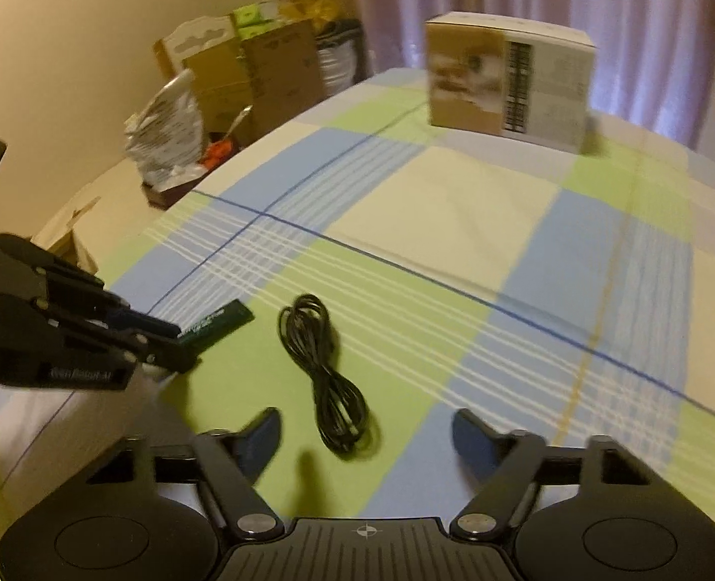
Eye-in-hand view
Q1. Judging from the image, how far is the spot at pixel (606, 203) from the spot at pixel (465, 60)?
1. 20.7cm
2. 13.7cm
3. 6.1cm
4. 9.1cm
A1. 1

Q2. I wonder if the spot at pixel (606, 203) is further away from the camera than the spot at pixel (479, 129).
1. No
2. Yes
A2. 1

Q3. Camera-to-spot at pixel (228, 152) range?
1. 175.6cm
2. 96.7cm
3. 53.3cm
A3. 2

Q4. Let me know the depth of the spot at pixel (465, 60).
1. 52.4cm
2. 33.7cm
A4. 2

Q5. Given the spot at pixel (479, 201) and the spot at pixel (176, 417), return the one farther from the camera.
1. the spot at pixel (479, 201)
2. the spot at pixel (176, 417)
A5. 1

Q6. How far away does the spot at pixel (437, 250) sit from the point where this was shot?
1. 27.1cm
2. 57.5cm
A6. 1

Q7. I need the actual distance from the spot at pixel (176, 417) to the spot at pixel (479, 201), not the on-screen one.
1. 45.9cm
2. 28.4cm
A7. 2

